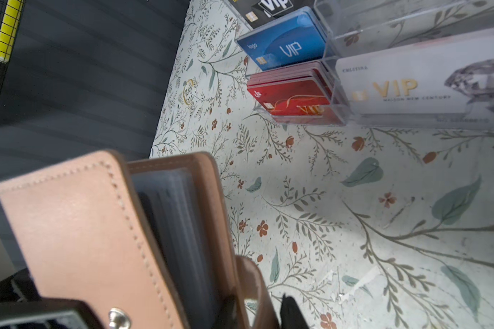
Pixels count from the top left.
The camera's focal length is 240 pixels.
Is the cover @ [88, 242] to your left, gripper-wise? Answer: Yes
